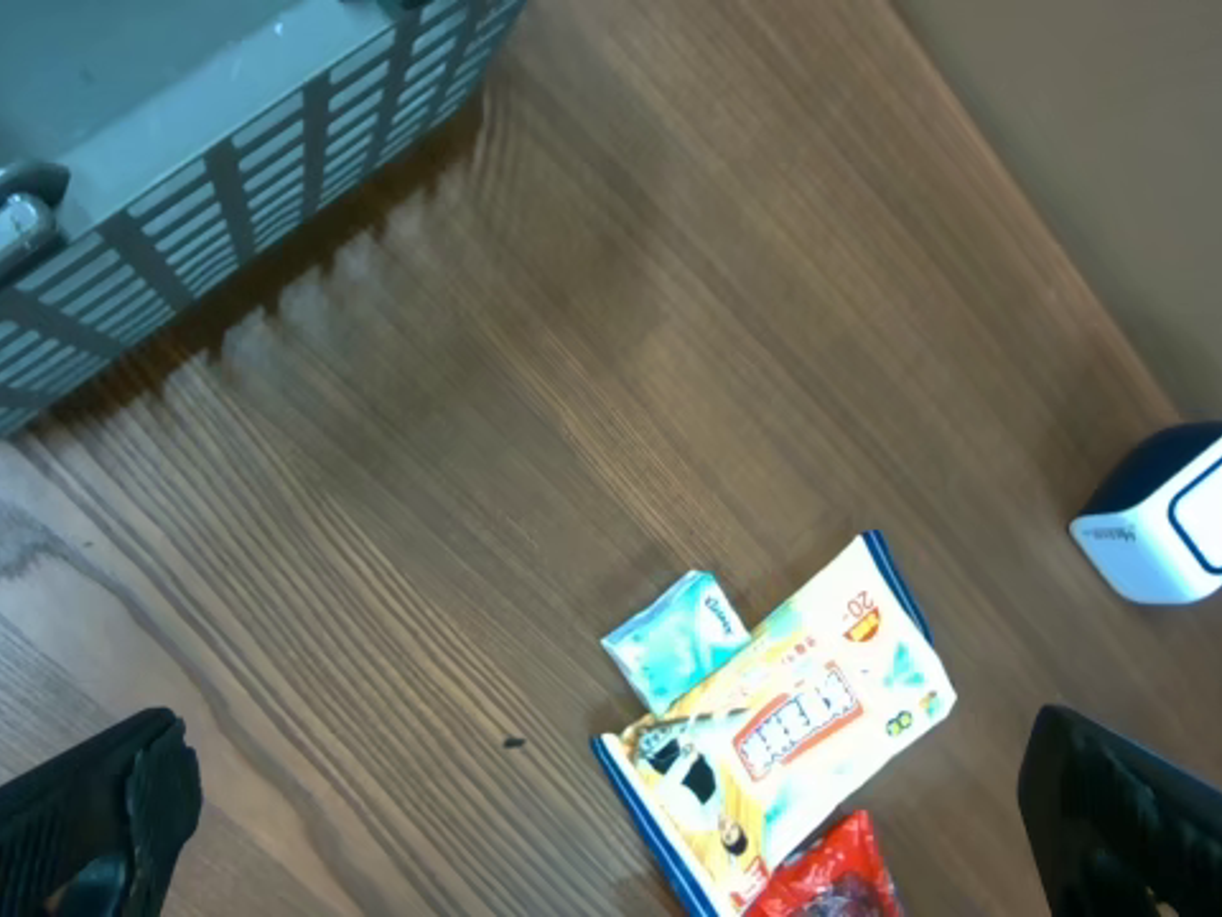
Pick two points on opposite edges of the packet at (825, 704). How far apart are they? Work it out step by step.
Real span: about 21.6 cm
Endpoints: (647, 842), (925, 627)
Apparent span = sqrt((925 - 647)^2 + (842 - 627)^2) = 351 px
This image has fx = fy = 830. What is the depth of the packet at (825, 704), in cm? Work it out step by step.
Depth = focal length * real span / apparent span = 830 * 21.6 / 351 = 51.1 cm
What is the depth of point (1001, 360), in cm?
58.9
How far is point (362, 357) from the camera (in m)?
0.46
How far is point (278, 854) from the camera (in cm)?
43.7
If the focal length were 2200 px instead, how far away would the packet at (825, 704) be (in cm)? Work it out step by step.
Depth = focal length * real span / apparent span = 2200 * 21.6 / 351 = 135.4 cm
